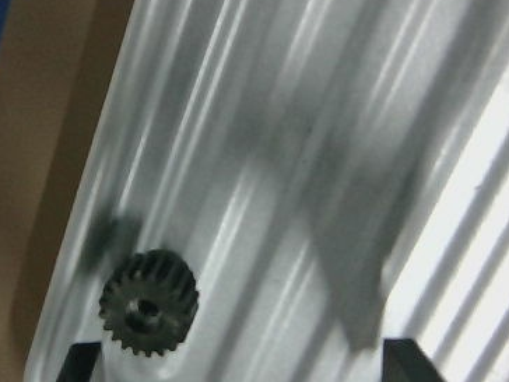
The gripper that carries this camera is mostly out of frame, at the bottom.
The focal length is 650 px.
Q1. Tell me if the small black bearing gear is further right than the fingers.
A1. No.

Q2. Estimate how far from the lens the small black bearing gear is. I need it in inches. Number only.
A2. 5.6

Q3. How far vertically does the small black bearing gear sit from the gripper's forward line, in the gripper's own frame? I need it in inches.
A3. up 1.0

